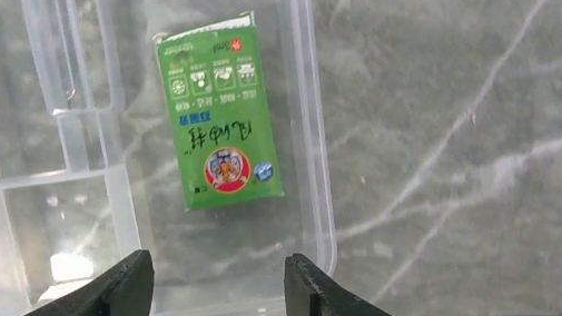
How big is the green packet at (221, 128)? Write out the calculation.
True size: about 5.6 cm
Edge pixels: (204, 27), (234, 201)
Size in pixels = sqrt((234 - 204)^2 + (201 - 27)^2) = 177 px
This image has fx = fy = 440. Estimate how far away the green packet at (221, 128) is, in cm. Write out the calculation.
Distance = focal length * true size / size in pixels = 440 * 5.6 / 177 = 13.9 cm
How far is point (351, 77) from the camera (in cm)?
16.3
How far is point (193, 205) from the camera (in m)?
0.147
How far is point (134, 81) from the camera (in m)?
0.161
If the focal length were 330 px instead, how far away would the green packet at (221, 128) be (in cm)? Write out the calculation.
Distance = focal length * true size / size in pixels = 330 * 5.6 / 177 = 10.4 cm
